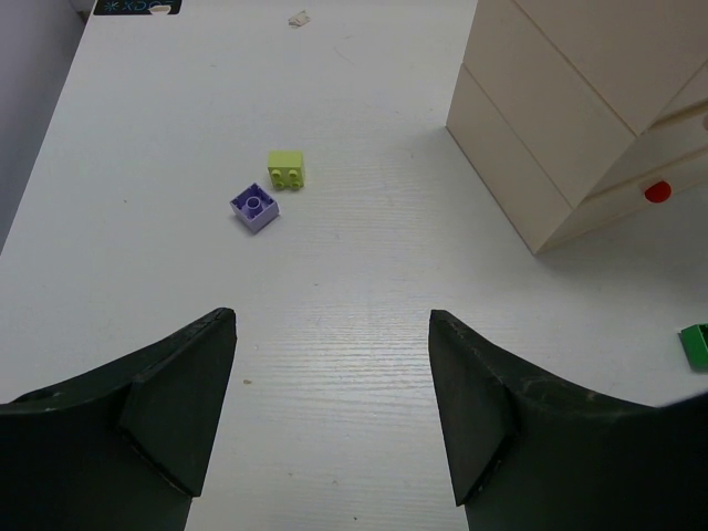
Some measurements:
lateral offset of the yellow-green lego at (285, 165) from the gripper fingers?
[a] left 5.3 centimeters
[b] right 5.3 centimeters
[a] left 5.3 centimeters
lateral offset of the green lego at (694, 336) from the gripper fingers?
[a] left 28.9 centimeters
[b] right 28.9 centimeters
[b] right 28.9 centimeters
